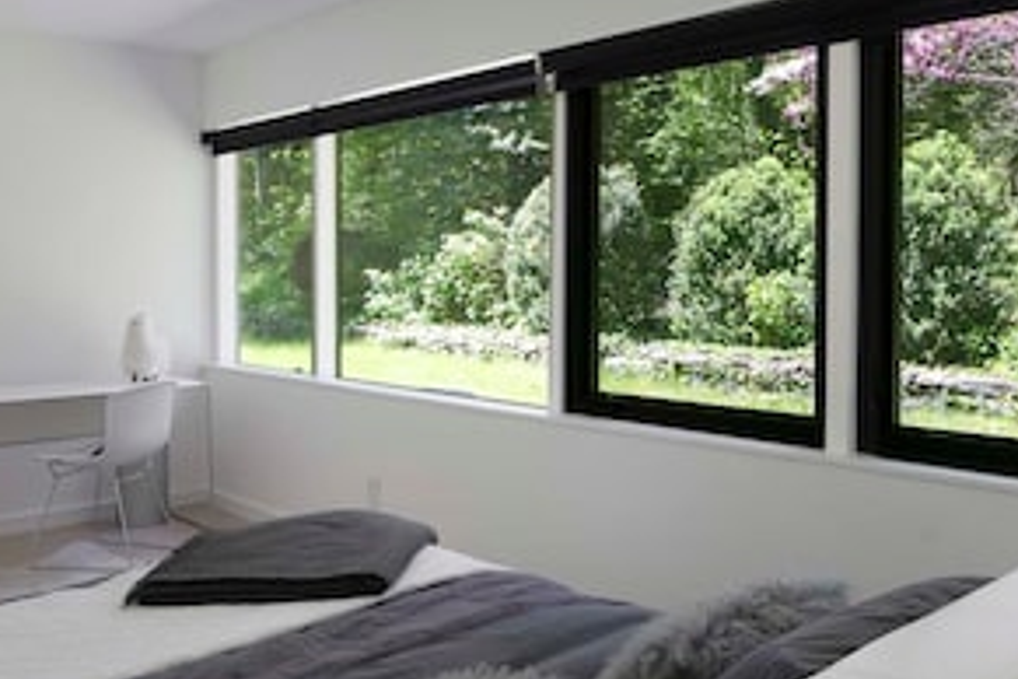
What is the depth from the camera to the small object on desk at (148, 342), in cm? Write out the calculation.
Edge pixels: (142, 311), (142, 383)
True size parallel to the image plane ≈ 33.9 cm
Apparent size = 383 - 311 = 72 px
Focal length ≈ 1080 px
Distance from the camera = focal length * true size / apparent size = 1080 * 33.9 / 72 = 508.5 cm
